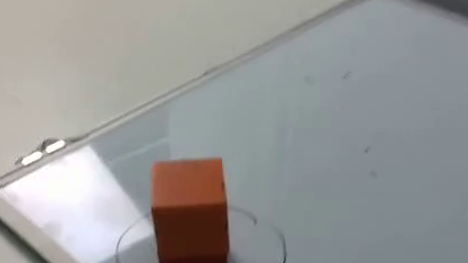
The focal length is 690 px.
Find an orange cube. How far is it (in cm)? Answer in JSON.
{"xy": [189, 211], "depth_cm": 45.1}
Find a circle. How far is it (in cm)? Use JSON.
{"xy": [257, 256], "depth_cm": 54.4}
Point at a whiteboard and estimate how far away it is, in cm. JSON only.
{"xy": [379, 135], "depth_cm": 65.5}
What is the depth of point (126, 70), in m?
0.78
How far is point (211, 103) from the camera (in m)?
0.71
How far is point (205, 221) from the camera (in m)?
0.46
